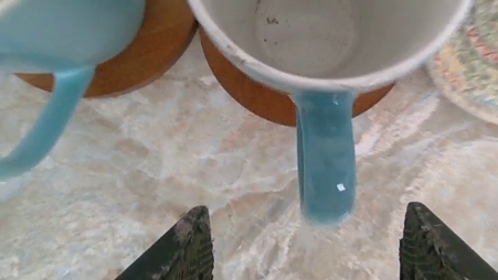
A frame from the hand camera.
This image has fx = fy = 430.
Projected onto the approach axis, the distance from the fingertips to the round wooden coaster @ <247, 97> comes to 11.5 cm.
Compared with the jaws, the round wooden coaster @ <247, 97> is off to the left.
